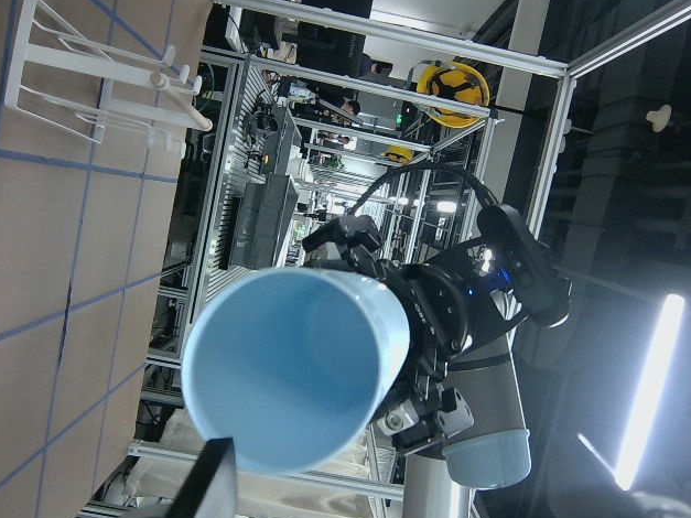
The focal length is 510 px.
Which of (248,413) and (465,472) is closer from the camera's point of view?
(248,413)

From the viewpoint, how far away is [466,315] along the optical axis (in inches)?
12.51

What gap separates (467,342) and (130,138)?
2.795 feet

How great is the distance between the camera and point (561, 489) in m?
0.136

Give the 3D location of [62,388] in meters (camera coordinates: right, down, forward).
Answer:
(-0.495, 0.226, 0.895)

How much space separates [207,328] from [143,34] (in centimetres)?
91.7

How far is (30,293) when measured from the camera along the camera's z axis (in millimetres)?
730

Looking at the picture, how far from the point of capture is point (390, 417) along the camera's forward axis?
0.819 feet

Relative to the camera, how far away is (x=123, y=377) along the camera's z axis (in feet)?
3.938

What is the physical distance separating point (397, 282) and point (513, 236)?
0.291 ft

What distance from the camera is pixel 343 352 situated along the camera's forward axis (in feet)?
0.745

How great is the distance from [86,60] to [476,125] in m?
1.623

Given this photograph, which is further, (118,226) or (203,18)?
(203,18)

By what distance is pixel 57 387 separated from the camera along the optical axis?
2.867 feet

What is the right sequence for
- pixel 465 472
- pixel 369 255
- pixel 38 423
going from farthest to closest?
1. pixel 38 423
2. pixel 465 472
3. pixel 369 255

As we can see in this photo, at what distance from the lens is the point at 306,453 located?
17.7 centimetres

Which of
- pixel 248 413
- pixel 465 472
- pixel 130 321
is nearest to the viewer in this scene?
pixel 248 413

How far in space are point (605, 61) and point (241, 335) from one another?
120.7cm

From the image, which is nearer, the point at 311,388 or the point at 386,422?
the point at 311,388

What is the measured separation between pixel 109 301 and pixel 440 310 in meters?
0.879

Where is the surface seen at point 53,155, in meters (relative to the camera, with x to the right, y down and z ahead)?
(-0.409, -0.144, 0.720)

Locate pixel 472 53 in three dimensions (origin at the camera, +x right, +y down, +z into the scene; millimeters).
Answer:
(308, -500, 1242)

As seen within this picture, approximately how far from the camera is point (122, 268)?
1057mm
